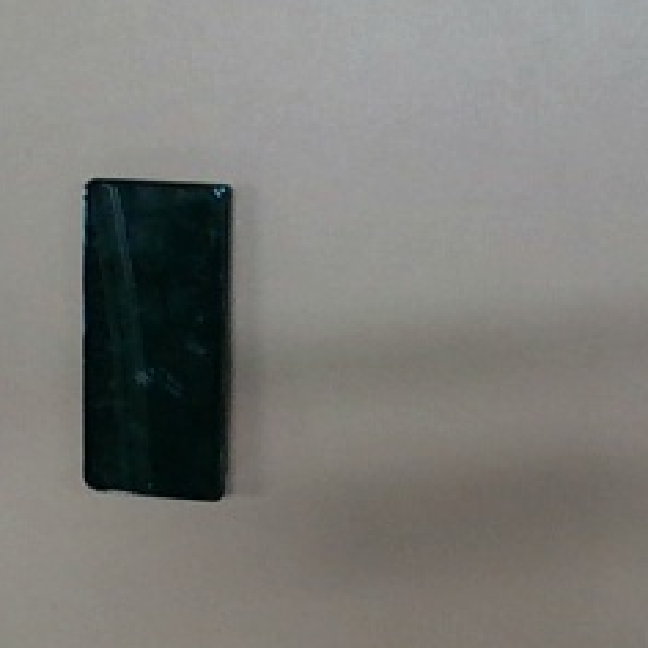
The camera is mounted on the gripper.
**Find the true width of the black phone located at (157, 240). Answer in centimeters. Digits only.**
7.3

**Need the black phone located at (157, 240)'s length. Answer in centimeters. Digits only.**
15.8

